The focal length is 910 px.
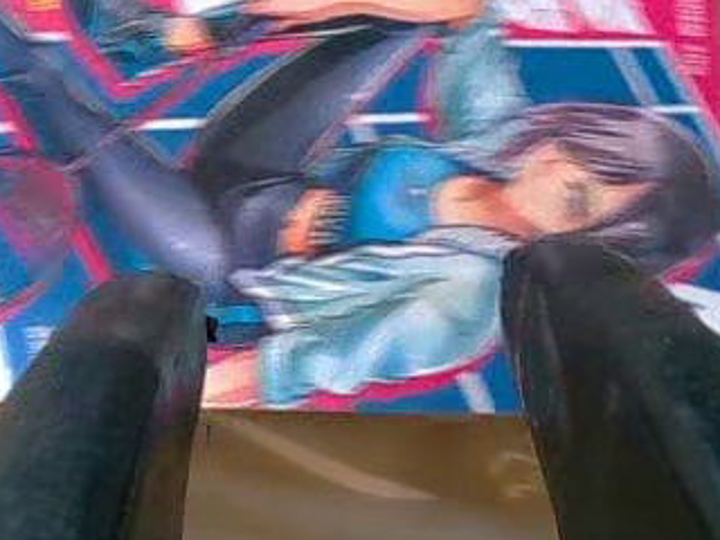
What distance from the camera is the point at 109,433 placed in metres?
0.064

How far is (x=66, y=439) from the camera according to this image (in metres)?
0.062

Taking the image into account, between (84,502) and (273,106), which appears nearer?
(84,502)

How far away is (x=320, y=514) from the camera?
0.246 m

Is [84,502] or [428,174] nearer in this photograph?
[84,502]

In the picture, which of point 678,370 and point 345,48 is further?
point 345,48

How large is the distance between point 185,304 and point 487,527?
0.585 ft

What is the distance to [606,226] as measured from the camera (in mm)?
232

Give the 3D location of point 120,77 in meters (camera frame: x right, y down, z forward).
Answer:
(-0.065, -0.052, 0.242)

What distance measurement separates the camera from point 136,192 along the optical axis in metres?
0.239

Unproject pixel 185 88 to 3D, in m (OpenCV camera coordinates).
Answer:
(-0.047, -0.049, 0.240)

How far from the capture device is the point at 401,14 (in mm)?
239

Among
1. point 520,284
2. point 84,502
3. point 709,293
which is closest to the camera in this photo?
point 84,502

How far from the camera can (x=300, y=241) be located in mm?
233

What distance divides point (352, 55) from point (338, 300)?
0.065m

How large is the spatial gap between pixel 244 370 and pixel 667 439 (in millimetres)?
177

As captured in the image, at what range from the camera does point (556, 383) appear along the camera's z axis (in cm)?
8.8

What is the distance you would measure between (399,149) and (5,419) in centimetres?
17.8

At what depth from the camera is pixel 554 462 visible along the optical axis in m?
0.092

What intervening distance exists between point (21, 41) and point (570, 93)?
14.9cm

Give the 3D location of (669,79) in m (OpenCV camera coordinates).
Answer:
(0.081, -0.050, 0.235)

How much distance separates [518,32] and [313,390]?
4.27 inches

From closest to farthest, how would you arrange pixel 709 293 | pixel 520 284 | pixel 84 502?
pixel 84 502, pixel 520 284, pixel 709 293
